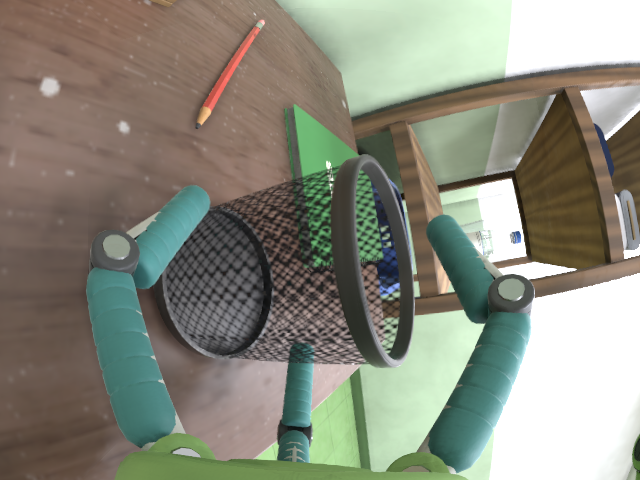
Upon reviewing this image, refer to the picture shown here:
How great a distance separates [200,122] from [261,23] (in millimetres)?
160

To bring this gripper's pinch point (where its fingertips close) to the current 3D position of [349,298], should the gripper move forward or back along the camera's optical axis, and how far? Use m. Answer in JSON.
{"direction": "back", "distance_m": 0.053}

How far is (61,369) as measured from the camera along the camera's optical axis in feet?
0.236

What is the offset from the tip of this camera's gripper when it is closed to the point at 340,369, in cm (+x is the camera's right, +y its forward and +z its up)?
(2.3, 14.0, -11.3)

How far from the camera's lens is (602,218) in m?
0.400

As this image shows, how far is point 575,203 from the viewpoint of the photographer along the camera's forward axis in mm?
562

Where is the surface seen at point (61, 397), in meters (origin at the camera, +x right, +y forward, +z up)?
(-0.096, 0.068, -0.058)

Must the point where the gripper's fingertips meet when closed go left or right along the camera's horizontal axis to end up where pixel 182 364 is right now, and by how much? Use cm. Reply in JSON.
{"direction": "left", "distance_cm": 6.3}

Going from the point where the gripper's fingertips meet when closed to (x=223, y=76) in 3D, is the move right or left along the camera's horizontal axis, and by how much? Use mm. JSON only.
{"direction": "left", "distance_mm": 63}

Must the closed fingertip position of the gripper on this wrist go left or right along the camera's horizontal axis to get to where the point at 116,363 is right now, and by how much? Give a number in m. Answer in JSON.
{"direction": "left", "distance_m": 0.039}

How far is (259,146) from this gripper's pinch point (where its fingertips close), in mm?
127

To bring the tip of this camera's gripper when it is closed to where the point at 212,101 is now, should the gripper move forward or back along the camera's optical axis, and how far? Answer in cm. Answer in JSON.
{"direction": "forward", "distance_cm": 3.3}

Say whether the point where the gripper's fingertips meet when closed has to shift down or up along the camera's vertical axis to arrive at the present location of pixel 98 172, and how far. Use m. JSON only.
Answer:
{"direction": "up", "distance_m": 0.042}

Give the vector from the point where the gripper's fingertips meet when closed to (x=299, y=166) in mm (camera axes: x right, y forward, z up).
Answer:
(-14, 120, 76)

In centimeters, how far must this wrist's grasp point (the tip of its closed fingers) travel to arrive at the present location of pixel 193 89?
13.5

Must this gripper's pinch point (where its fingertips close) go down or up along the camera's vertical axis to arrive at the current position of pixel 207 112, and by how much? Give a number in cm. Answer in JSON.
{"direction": "up", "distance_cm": 9.0}

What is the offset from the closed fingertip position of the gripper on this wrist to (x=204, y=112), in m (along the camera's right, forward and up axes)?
(-0.066, 0.027, 0.089)

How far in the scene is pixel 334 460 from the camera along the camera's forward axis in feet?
5.984

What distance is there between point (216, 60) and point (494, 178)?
140.0cm
